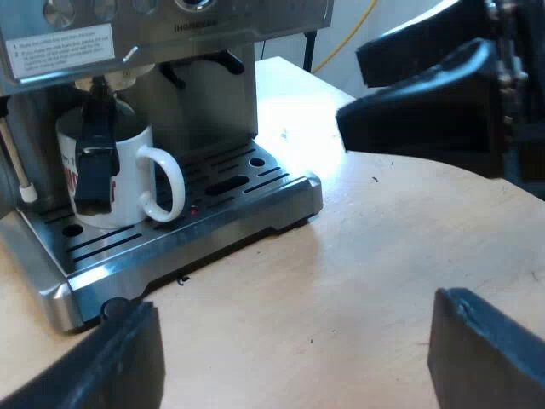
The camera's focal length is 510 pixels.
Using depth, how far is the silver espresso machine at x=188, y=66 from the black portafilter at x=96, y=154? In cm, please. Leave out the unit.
22.8
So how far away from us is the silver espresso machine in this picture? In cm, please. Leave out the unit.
53.9
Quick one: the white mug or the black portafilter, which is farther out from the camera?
white mug
